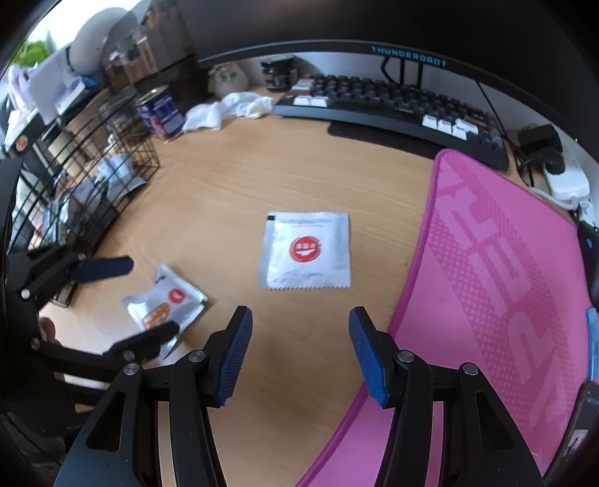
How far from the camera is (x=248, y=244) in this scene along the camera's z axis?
6.80 inches

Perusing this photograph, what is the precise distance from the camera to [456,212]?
0.512 feet

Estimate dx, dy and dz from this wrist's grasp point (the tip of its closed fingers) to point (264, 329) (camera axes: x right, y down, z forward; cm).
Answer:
(-2.3, 1.2, 0.9)

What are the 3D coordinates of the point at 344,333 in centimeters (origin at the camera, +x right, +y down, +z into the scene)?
(2.8, 4.9, 13.0)

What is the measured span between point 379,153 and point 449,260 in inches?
5.04

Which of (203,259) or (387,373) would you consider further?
(203,259)

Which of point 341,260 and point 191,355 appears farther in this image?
point 341,260

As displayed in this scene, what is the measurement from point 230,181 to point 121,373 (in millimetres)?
195

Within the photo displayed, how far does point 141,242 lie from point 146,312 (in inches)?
3.67

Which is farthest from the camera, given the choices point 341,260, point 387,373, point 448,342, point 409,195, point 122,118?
point 122,118

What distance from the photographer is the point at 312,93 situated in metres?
0.250

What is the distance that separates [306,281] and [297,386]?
0.066 metres

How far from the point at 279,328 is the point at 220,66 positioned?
1.421 feet

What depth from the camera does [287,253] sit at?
6.34 inches

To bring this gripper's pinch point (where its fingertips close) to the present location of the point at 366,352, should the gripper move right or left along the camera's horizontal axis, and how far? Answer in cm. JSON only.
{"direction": "right", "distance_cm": 2.7}

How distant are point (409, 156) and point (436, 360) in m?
0.187

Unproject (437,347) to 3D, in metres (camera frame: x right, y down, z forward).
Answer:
(0.083, 0.058, 0.112)

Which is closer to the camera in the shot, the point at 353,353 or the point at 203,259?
the point at 353,353

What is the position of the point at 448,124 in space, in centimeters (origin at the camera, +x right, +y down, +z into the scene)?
(16.7, -14.2, 18.9)

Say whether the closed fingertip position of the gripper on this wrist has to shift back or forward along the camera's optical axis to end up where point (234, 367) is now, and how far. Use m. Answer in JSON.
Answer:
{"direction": "back", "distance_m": 0.047}

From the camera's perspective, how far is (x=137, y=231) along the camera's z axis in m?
0.205

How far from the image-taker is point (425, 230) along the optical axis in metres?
0.153

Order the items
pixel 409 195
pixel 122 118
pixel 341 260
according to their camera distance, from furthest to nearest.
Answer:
pixel 122 118, pixel 409 195, pixel 341 260

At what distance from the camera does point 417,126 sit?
0.200 metres

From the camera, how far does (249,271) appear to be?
0.160m

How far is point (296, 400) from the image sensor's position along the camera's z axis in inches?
4.46

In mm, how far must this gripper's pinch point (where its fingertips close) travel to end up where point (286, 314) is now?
15
